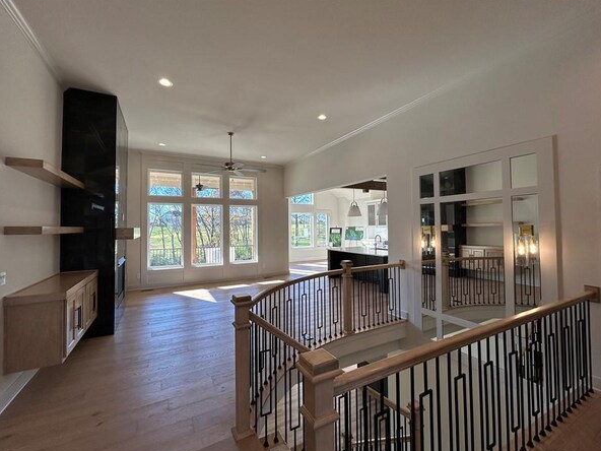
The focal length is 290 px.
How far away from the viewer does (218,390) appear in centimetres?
287

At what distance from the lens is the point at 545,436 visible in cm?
219

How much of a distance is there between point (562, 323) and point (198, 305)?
547cm

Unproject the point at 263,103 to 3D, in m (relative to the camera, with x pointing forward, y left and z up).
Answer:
(4.46, 0.57, 1.90)

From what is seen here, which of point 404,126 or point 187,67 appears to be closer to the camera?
point 187,67

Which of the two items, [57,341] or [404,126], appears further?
[404,126]

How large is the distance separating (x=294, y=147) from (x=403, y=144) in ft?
9.75

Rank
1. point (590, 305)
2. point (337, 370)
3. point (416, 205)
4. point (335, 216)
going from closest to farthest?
point (337, 370) → point (590, 305) → point (416, 205) → point (335, 216)

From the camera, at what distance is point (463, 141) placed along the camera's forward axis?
3.77 metres

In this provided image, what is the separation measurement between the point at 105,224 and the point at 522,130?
546 cm

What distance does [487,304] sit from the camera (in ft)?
12.2

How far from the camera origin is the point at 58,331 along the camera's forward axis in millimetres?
2720

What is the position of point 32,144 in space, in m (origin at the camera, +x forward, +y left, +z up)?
(3.09, 2.80, 0.85)

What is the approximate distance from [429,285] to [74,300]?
4.45m

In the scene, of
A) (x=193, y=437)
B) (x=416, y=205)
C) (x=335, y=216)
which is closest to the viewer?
(x=193, y=437)

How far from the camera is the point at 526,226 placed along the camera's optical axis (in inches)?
125

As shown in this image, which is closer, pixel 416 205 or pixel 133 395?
pixel 133 395

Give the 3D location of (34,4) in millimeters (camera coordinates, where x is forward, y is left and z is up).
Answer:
(2538, 2313, 1923)

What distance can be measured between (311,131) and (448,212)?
3066mm

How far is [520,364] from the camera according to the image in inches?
92.0

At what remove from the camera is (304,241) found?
12225mm

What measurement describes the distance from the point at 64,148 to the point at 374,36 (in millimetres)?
4190

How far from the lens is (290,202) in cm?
1176
